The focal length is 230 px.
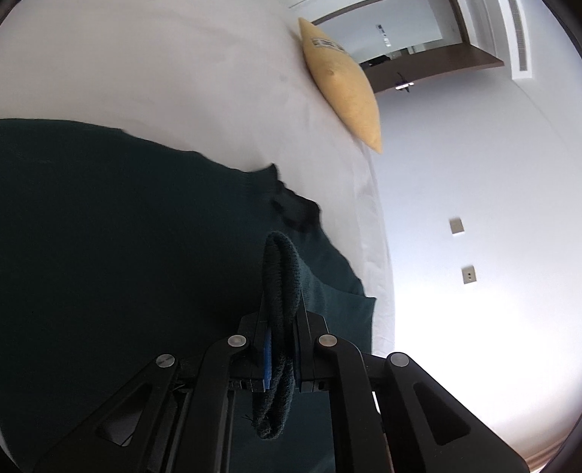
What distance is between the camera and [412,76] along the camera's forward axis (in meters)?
1.775

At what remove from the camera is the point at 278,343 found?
0.308 feet

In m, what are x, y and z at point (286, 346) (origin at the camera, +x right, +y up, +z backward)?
(-0.002, -0.048, -0.094)

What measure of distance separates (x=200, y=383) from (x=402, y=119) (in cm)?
254.0

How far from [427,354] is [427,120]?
2.046 m

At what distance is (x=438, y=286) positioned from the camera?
1.418m

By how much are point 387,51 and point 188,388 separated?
13.175ft

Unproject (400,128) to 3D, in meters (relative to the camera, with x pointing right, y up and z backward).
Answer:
(1.088, 1.054, -1.956)

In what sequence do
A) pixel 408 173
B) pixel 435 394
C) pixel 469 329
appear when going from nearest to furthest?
pixel 435 394
pixel 469 329
pixel 408 173

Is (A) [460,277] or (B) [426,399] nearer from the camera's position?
(B) [426,399]

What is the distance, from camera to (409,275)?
1.574m

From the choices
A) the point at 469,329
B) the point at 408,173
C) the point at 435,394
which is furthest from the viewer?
the point at 408,173

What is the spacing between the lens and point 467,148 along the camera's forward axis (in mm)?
1502

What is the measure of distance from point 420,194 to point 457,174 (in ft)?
1.271

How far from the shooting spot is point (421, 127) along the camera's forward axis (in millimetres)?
1817

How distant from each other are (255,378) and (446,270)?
177.0cm

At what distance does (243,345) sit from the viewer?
77mm

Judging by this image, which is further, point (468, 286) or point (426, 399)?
point (468, 286)

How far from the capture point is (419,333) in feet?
4.611

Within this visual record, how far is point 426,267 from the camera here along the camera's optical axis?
1510 mm

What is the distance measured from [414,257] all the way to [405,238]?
0.548ft

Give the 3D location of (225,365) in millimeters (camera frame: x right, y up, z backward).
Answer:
(-20, -41, -65)
